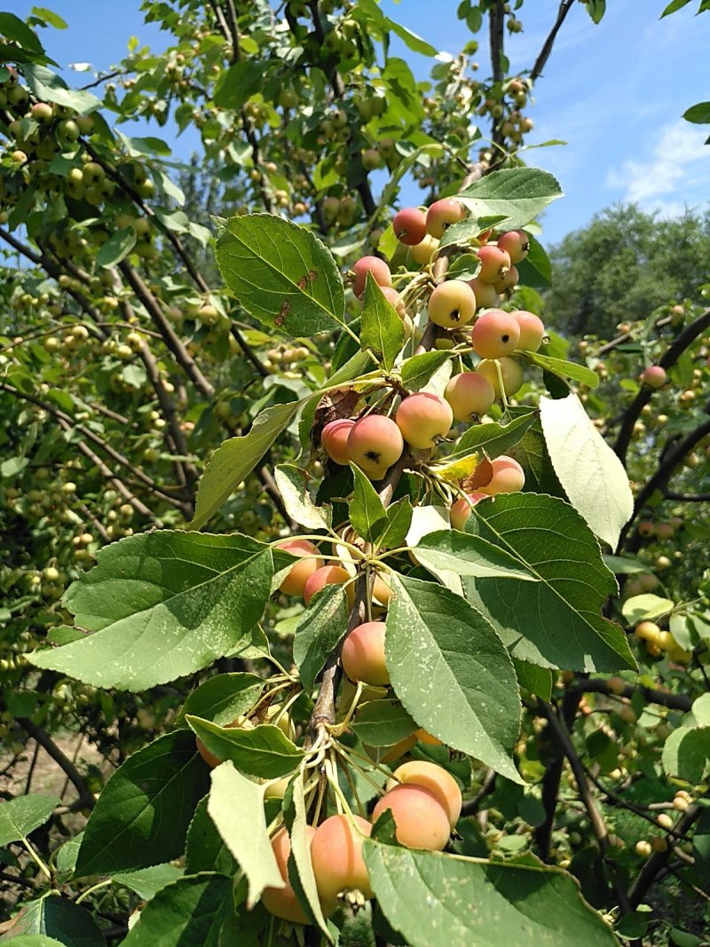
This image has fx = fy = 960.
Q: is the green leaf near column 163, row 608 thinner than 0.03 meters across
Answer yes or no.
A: no
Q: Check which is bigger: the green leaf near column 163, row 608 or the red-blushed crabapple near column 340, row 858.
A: the green leaf
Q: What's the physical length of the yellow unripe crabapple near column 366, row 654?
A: about 0.020 meters
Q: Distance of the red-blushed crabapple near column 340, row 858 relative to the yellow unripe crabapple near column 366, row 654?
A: about 0.065 meters
